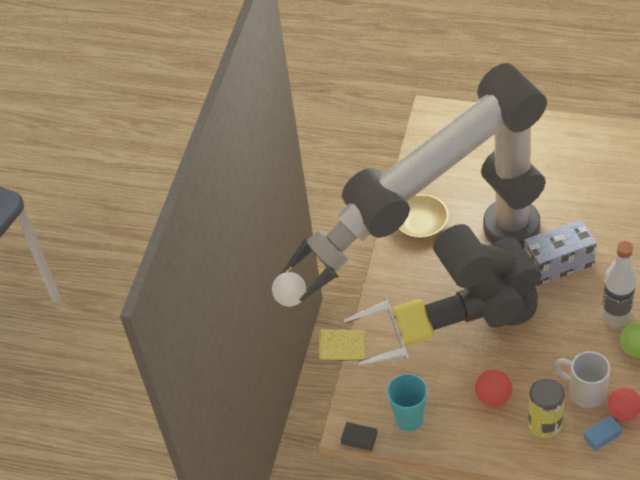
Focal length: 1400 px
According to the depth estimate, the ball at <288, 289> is 2.71 m from the camera.
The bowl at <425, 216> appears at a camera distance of 3.07 m.
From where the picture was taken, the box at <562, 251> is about 2.89 m away.
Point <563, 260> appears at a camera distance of 2.90 m.
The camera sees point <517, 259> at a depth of 2.78 m.
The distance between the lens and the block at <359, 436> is 2.73 m.
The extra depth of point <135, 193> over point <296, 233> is 0.75 m.
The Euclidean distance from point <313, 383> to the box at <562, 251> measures 1.22 m.
